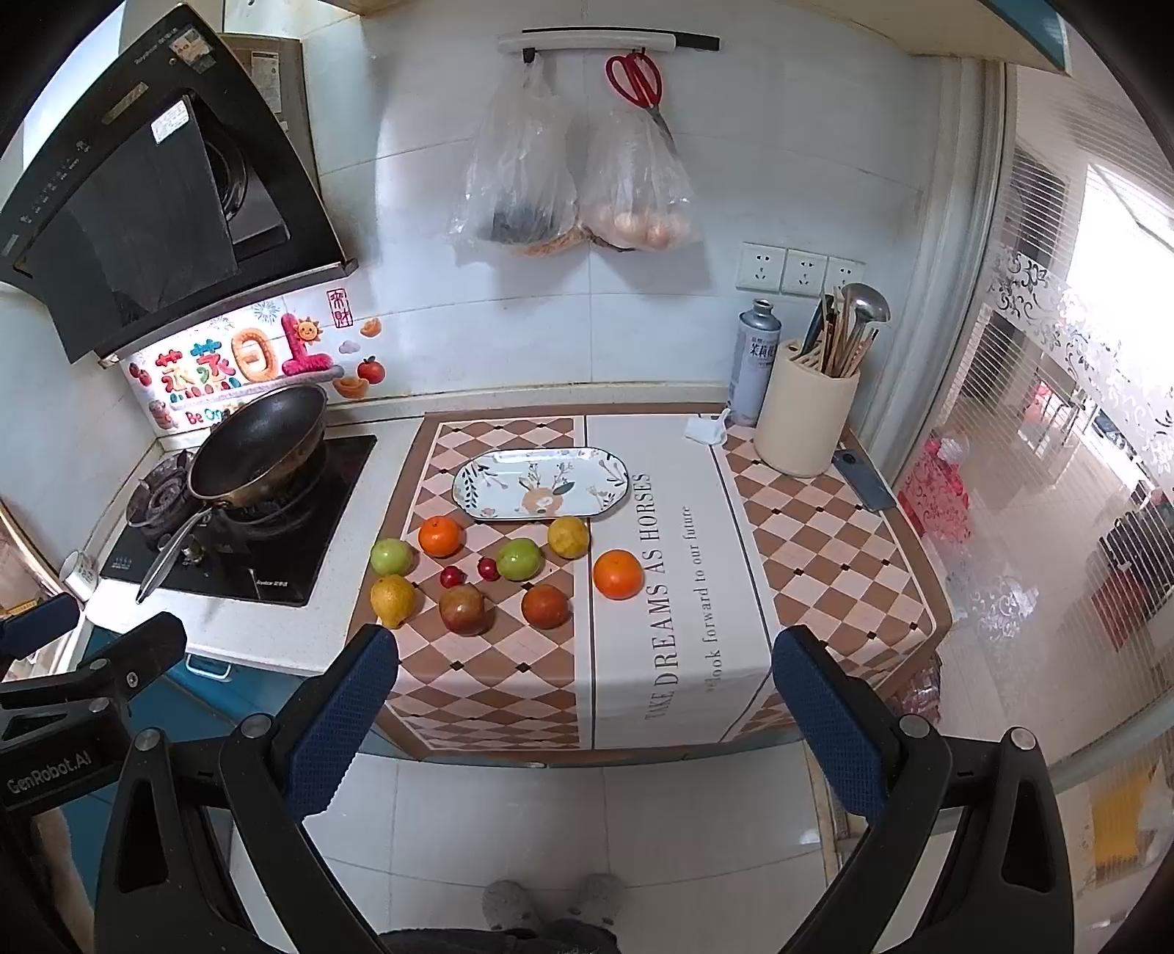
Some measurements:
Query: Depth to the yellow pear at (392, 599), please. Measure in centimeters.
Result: 52.8 cm.
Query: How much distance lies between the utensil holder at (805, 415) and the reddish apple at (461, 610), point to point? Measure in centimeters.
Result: 58.1 cm.
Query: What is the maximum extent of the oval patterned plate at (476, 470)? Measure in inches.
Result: 11.1 in.
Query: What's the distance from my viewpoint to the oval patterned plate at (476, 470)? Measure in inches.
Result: 29.2 in.
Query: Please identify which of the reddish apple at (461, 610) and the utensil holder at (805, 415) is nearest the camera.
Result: The reddish apple.
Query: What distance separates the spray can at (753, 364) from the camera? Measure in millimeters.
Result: 748 mm.
